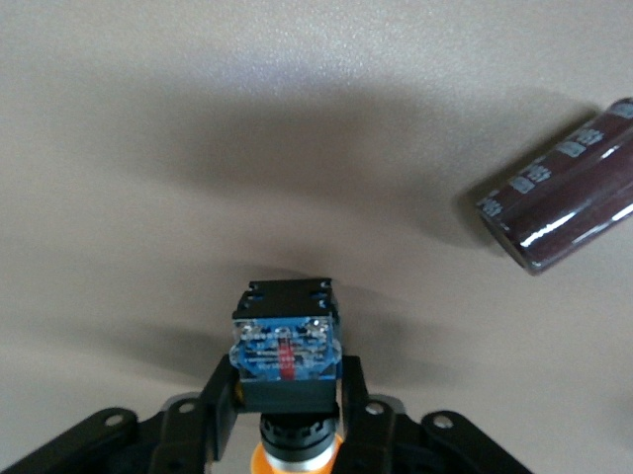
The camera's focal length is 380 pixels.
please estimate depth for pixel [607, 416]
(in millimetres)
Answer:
164 millimetres
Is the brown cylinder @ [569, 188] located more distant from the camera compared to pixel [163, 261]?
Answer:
No
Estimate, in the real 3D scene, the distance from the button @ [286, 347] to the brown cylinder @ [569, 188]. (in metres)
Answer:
0.099 metres
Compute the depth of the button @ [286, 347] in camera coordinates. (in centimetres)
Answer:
12.7 centimetres
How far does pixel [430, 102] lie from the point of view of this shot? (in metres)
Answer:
0.124 metres
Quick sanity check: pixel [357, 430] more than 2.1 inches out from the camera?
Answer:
Yes
